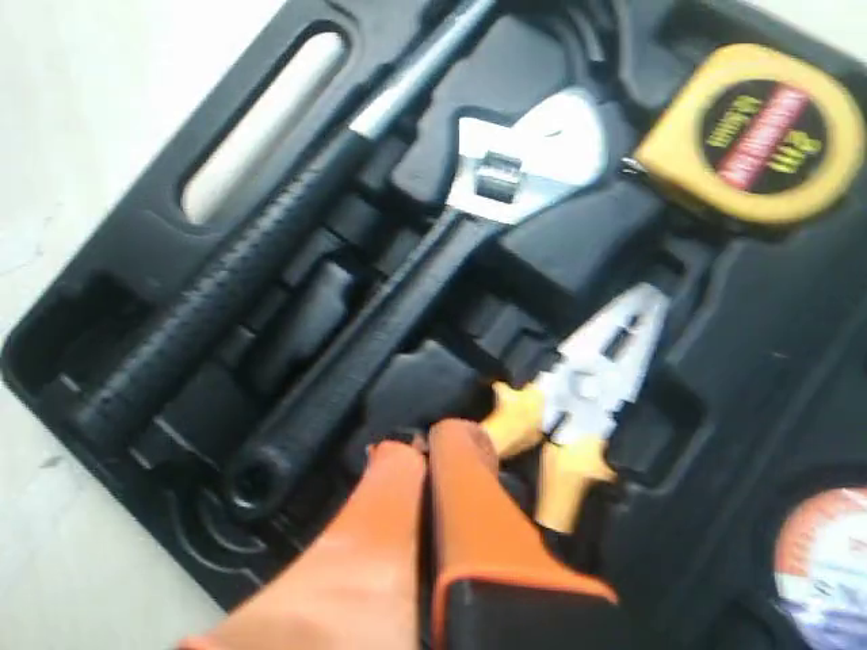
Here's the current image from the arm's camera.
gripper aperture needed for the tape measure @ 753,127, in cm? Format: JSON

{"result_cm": 6.0}

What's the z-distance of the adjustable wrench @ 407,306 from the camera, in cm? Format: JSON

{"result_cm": 22.8}

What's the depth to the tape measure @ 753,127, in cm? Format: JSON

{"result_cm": 22.1}

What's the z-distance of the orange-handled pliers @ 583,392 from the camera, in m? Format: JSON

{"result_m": 0.218}

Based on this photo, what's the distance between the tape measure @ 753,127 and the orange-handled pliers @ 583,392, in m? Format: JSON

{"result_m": 0.103}

